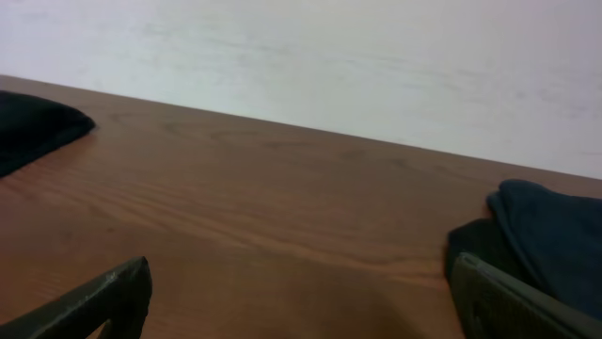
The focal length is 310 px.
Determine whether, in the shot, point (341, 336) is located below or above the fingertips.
below
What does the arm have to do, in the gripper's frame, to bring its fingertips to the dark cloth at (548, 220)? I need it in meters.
right by 0.287 m; down by 0.128 m; forward by 0.222 m
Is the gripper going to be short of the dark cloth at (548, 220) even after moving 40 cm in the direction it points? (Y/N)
N
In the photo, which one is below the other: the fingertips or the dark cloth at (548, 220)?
the fingertips
